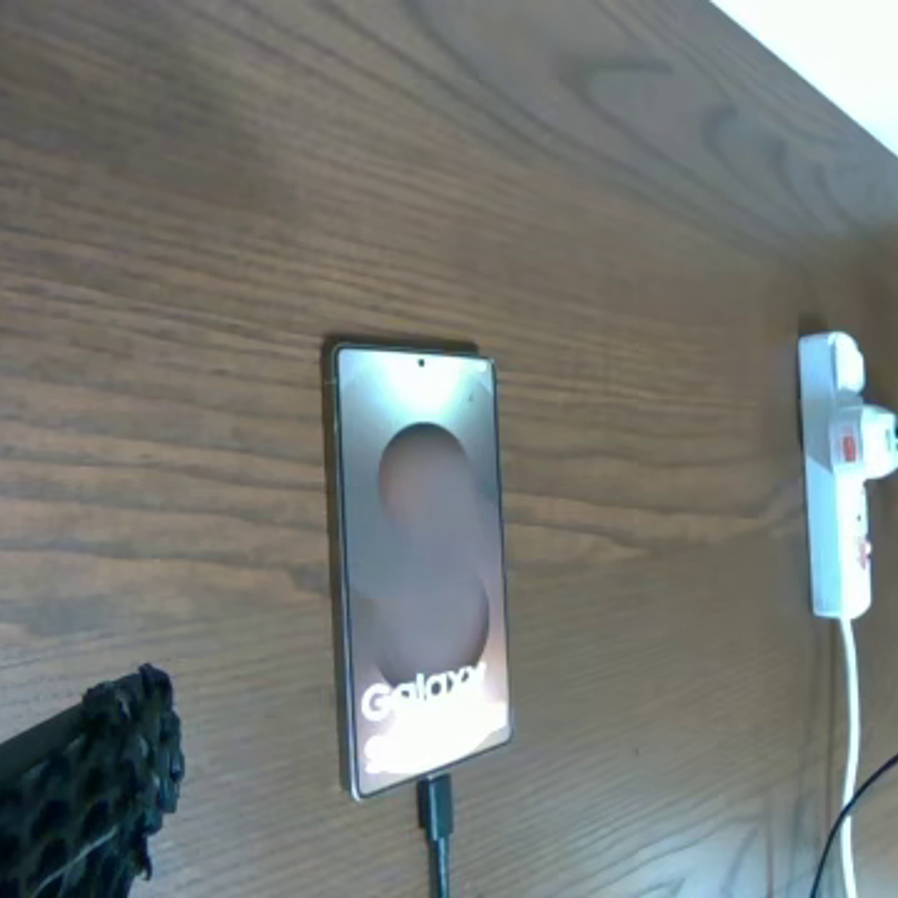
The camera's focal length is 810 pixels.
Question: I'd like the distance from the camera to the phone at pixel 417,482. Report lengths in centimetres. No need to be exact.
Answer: About 31 cm.

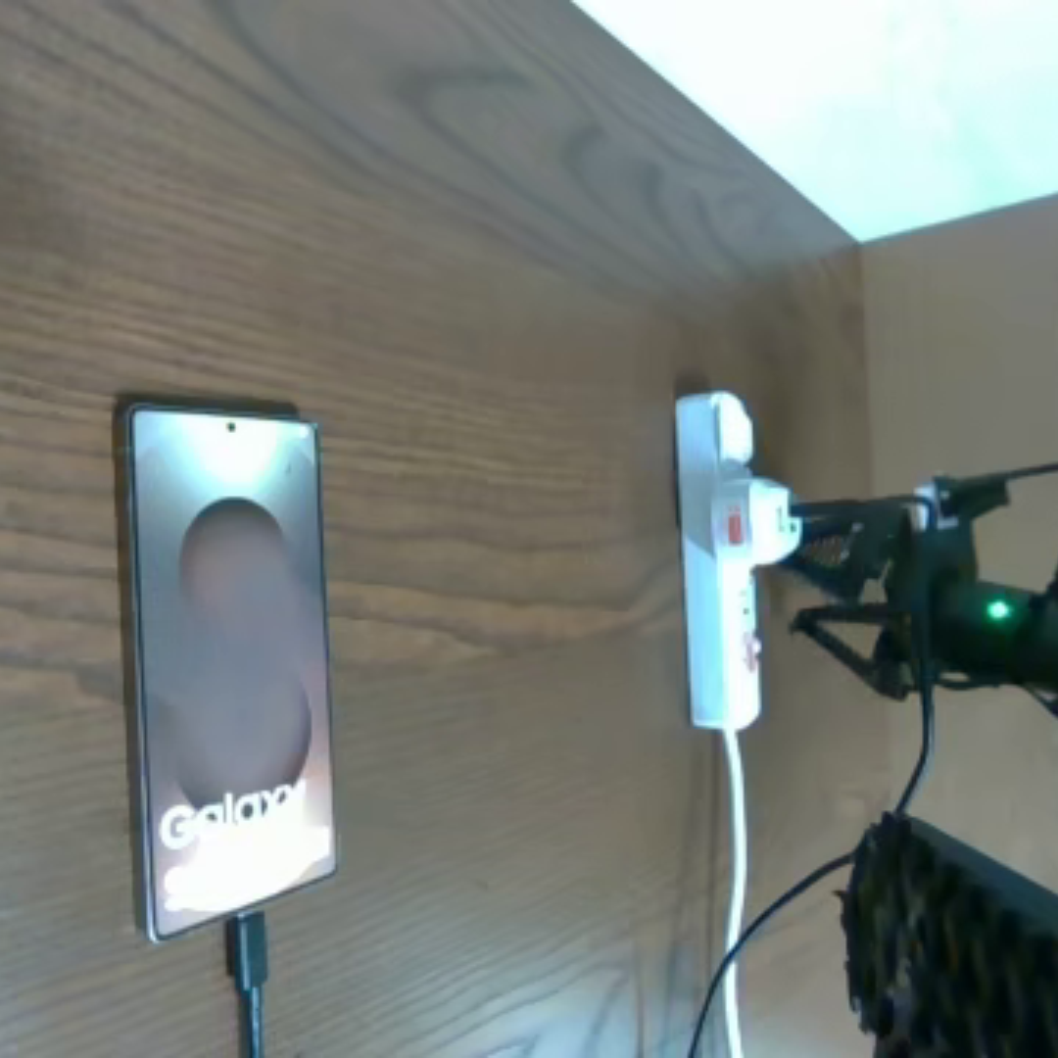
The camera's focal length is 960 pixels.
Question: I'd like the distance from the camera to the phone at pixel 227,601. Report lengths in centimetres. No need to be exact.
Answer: About 31 cm.

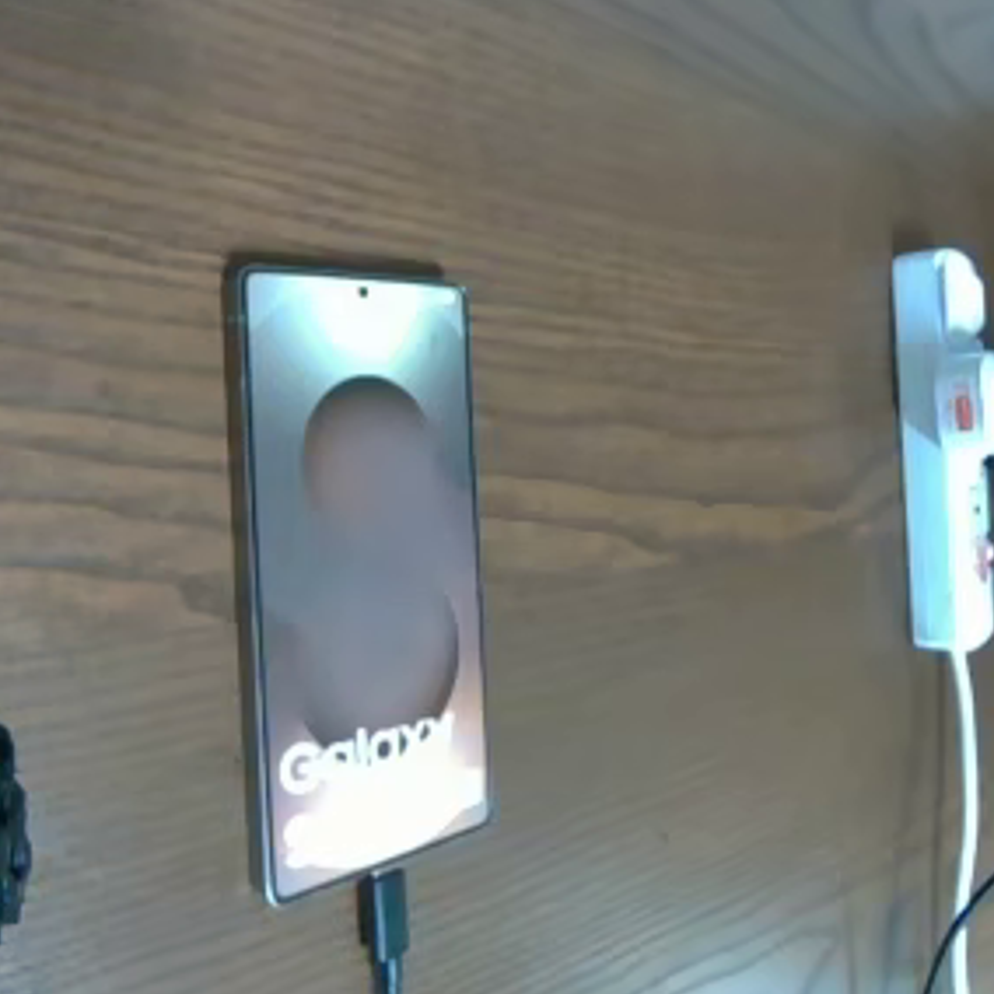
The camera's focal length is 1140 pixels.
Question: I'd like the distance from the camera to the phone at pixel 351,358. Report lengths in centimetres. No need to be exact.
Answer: About 31 cm.

